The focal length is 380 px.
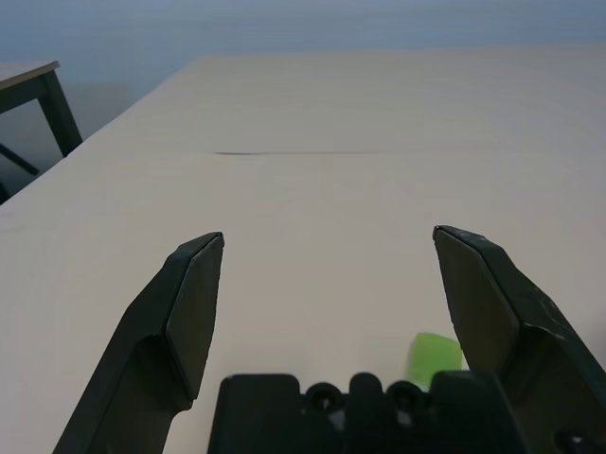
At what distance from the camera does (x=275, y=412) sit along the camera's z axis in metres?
0.061

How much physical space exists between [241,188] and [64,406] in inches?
9.51

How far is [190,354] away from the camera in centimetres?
9.0

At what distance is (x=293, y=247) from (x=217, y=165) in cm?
18.6

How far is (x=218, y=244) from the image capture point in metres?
0.117

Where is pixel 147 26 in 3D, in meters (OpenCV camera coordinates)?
(-0.525, -0.687, 1.259)

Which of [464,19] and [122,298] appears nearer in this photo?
[122,298]

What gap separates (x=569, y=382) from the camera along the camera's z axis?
6.8 centimetres

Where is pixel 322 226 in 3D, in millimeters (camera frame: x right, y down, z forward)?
(17, -3, 321)

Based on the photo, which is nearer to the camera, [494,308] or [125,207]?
[494,308]

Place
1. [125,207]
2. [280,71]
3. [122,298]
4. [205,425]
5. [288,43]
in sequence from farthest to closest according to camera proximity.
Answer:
1. [288,43]
2. [280,71]
3. [125,207]
4. [122,298]
5. [205,425]

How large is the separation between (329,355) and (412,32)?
3.366 ft

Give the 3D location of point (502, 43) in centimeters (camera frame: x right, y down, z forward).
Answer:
(51.0, -47.8, 94.9)

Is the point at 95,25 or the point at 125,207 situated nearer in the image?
the point at 125,207

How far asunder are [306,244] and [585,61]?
84.5 centimetres

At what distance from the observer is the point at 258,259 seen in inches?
11.28

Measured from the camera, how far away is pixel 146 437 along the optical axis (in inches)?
2.98

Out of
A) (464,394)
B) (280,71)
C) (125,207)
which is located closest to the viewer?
(464,394)

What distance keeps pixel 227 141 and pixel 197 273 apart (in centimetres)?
42.3

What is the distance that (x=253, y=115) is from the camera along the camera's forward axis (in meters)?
0.579

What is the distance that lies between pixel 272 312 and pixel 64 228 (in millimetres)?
219

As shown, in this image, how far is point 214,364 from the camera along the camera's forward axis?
21.0 cm

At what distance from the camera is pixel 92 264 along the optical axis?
0.287 meters
